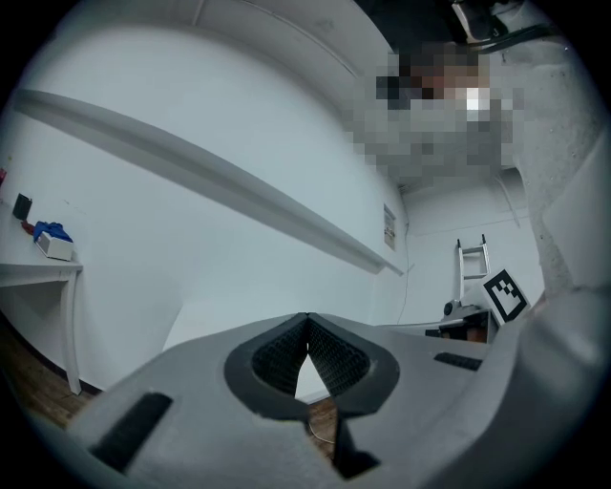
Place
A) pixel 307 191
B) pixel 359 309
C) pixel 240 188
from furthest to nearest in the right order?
1. pixel 359 309
2. pixel 307 191
3. pixel 240 188

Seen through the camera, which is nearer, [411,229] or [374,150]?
[374,150]

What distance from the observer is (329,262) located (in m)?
1.222

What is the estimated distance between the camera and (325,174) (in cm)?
109.5

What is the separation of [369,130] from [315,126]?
115.8 centimetres

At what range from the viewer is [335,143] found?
1.297 metres

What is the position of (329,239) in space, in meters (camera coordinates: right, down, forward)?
(0.210, -0.034, 1.261)

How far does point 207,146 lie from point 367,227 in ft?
4.659

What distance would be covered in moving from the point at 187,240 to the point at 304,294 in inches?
31.79

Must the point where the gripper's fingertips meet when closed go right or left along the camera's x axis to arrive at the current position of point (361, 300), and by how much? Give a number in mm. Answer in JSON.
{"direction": "right", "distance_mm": 590}

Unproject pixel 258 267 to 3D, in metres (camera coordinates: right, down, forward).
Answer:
(-0.287, 0.149, 0.835)

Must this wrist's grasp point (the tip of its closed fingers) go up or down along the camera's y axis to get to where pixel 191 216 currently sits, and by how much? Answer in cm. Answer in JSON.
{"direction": "up", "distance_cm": 19.5}

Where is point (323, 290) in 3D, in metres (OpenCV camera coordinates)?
(0.138, 0.386, 1.126)

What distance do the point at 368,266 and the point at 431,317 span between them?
1.194 metres

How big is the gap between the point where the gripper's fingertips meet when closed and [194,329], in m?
0.793

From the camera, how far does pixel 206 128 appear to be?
56.1 centimetres

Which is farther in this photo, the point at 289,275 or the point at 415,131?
the point at 415,131

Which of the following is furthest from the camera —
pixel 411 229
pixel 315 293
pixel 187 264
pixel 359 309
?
pixel 411 229

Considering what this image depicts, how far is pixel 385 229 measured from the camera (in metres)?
1.720

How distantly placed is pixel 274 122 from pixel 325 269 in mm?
1206

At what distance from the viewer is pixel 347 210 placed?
1.203m

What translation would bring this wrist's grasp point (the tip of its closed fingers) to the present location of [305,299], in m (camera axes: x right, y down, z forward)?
(-0.009, 0.359, 0.901)

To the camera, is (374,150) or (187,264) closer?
(187,264)

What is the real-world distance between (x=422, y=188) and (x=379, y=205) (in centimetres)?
151.0

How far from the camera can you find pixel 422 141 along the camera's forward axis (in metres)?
1.536

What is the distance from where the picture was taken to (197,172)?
66.8cm

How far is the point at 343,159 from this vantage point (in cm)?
133.2
